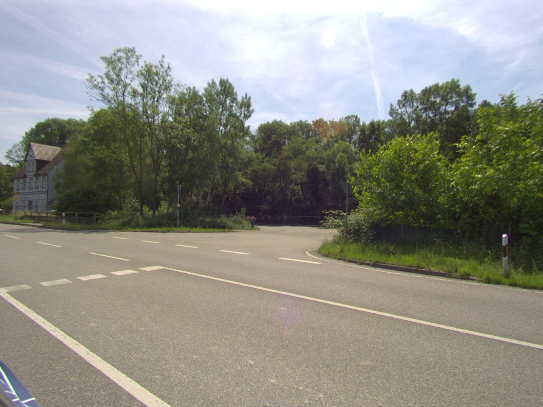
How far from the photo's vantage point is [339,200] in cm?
4386

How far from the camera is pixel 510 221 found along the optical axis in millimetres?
9839

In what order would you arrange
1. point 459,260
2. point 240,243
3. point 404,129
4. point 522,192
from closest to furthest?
point 459,260 → point 522,192 → point 240,243 → point 404,129

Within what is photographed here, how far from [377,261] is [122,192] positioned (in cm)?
4232

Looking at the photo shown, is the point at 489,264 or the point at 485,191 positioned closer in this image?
the point at 489,264

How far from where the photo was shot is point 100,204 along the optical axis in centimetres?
3493

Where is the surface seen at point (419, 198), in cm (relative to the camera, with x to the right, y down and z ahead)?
(527, -18, 1208)

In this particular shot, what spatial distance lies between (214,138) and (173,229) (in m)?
10.1

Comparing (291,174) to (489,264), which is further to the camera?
(291,174)

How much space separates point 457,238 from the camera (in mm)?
10716

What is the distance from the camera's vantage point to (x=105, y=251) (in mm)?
12147

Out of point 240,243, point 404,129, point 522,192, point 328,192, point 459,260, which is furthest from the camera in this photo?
point 404,129

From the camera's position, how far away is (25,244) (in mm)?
15090

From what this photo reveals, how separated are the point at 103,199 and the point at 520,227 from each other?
120 ft

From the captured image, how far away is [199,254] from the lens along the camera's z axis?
38.5ft

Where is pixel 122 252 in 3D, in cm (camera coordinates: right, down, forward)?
(-530, 171, 1204)

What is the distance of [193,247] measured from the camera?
1413cm

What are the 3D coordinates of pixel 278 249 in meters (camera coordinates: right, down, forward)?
(0.32, 1.95, 14.95)

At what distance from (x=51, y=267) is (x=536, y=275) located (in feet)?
39.2

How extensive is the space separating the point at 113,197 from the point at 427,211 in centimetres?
3501

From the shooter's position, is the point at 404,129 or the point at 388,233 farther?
the point at 404,129

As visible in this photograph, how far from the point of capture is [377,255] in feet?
34.2

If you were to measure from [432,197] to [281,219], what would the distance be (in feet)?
103
